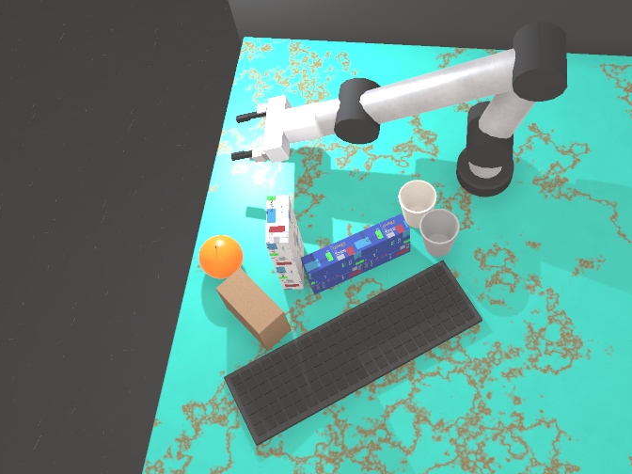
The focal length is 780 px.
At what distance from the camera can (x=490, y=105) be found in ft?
4.188

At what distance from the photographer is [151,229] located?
95.56 inches

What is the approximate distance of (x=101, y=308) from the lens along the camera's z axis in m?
2.329

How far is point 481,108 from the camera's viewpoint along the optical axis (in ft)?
4.392

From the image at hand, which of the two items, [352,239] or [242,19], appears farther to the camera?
[242,19]

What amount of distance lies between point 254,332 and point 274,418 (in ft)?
0.480

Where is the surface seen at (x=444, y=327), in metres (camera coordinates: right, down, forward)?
(0.219, 0.155, 1.330)

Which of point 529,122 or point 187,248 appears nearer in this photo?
point 529,122

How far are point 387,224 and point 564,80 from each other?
383mm

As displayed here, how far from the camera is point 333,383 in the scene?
4.296 feet

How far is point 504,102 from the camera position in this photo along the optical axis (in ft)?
4.036

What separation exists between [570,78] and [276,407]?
866mm

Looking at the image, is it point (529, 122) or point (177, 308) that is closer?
point (529, 122)

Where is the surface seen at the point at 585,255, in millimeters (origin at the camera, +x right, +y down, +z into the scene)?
(480, 33, 1373)

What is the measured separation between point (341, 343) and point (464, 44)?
0.686m

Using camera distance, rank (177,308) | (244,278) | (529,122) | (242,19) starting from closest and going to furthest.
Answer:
(244,278), (529,122), (242,19), (177,308)

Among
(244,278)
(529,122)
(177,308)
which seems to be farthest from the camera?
(177,308)

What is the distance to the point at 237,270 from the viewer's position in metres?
1.339

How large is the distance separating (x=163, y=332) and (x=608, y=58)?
4.610ft

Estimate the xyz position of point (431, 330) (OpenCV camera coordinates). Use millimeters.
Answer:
(196, 160, 1327)

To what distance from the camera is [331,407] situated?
1.306 metres

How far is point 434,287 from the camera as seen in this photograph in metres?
1.361

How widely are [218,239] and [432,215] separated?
379 mm
